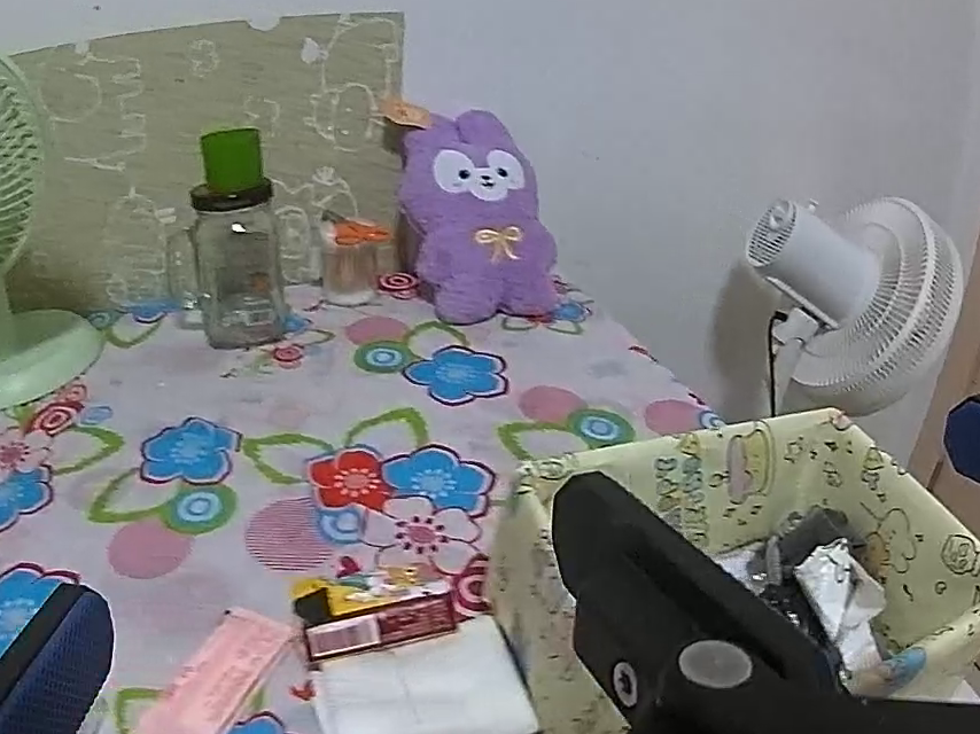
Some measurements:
> Please work out how wide the purple plush bunny is.
[a] 27 centimetres
[b] 14 centimetres
[b] 14 centimetres
> How far is the yellow cartoon-print box at column 933, row 538 from the pink packet at column 216, row 679?
[a] 17 centimetres
[b] 34 centimetres
[b] 34 centimetres
> Tell me: the purple plush bunny or the yellow cartoon-print box at column 933, row 538, which is nearer the camera?
[a] the purple plush bunny
[b] the yellow cartoon-print box
[b] the yellow cartoon-print box
> The floral tablecloth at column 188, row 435 or the folded white cloth: which one is farther away from the camera?
[a] the floral tablecloth
[b] the folded white cloth
[a] the floral tablecloth
> Please identify which of the white fan and the small red box at column 380, row 613 is nearest the camera.
[a] the small red box
[b] the white fan
[a] the small red box
